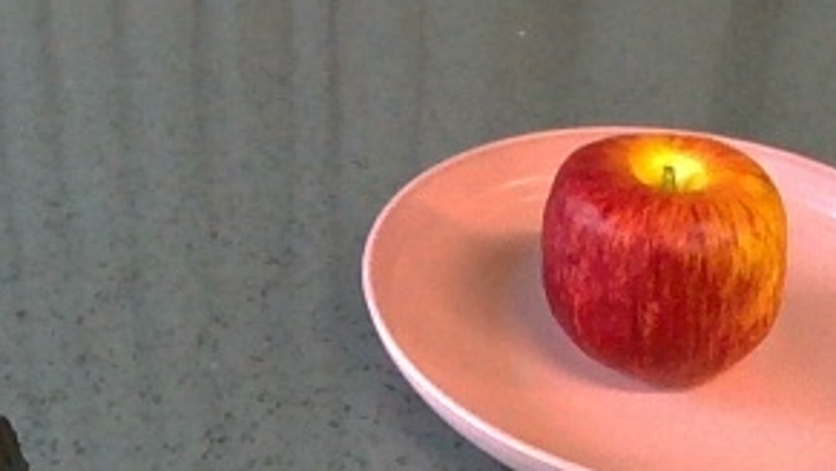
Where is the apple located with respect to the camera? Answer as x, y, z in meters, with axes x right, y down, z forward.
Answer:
(0.073, 0.012, 0.302)
